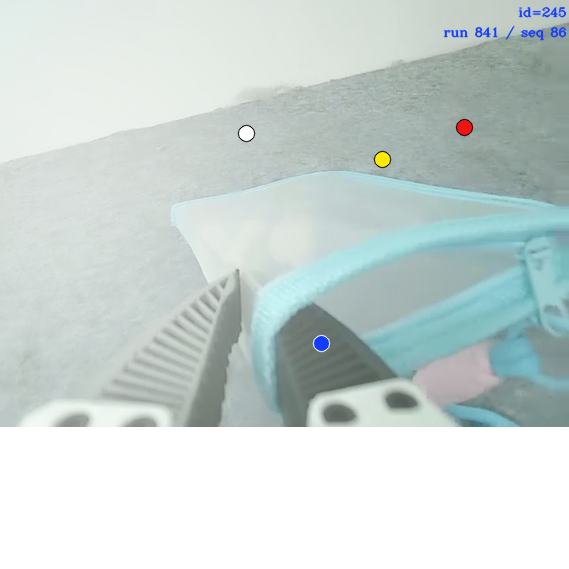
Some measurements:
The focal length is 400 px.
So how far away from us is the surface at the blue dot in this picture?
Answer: about 95 millimetres
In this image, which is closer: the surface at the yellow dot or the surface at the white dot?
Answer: the surface at the yellow dot
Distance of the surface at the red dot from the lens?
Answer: about 350 millimetres
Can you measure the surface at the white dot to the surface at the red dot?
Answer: about 201 millimetres
